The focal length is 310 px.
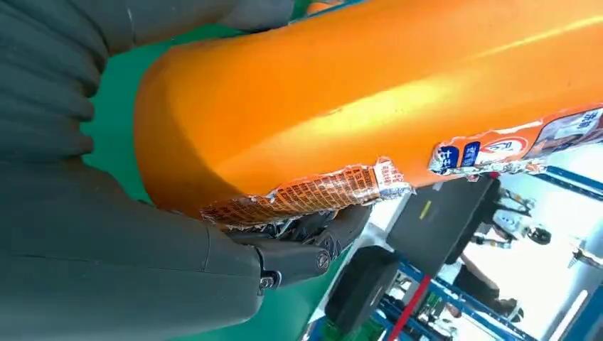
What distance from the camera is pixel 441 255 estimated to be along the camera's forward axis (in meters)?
0.934

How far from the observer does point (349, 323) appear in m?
0.924

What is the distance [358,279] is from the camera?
906 mm

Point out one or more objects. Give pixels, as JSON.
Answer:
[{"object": "orange bottle", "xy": [370, 93]}]

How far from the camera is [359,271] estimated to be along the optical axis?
2.987 ft
